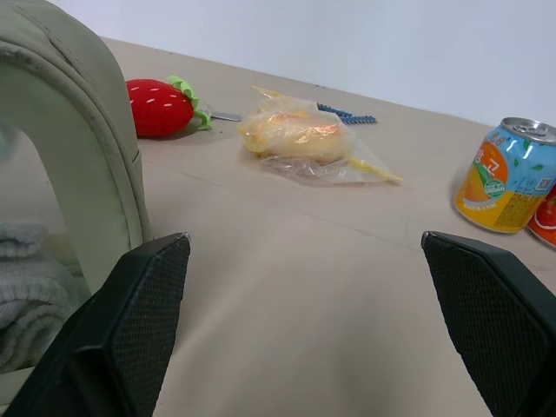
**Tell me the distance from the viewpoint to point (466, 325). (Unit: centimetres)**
Approximately 8.0 cm

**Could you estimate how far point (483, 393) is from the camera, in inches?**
Approximately 2.9 in

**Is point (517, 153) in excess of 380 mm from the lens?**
Nope

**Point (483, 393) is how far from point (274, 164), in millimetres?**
Approximately 274 mm

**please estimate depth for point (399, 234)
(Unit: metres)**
Approximately 0.269 m

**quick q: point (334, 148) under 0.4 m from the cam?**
Yep

